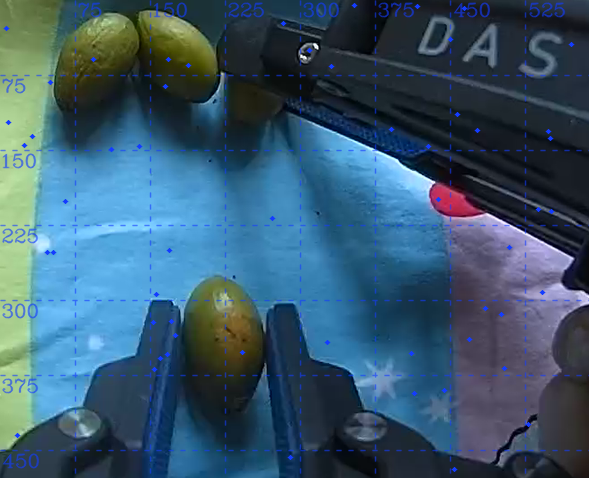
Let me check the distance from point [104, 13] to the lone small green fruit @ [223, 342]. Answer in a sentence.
Measured point to point, point [104, 13] and the lone small green fruit @ [223, 342] are 8.6 cm apart.
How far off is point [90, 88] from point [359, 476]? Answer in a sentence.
Going straight from point [359, 476] to point [90, 88] covers 10.4 cm.
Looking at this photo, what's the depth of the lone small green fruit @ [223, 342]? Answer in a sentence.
The z-distance from the camera to the lone small green fruit @ [223, 342] is 11.5 cm.
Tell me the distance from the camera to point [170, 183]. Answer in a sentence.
The z-distance from the camera to point [170, 183] is 13.9 cm.
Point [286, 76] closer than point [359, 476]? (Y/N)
N
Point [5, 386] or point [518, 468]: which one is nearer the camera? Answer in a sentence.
In this photo, of point [5, 386] and point [518, 468], the one closer to the camera is point [518, 468].
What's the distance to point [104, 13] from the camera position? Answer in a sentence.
Point [104, 13] has a depth from the camera of 12.6 cm.
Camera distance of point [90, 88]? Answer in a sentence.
The camera depth at point [90, 88] is 12.3 cm.
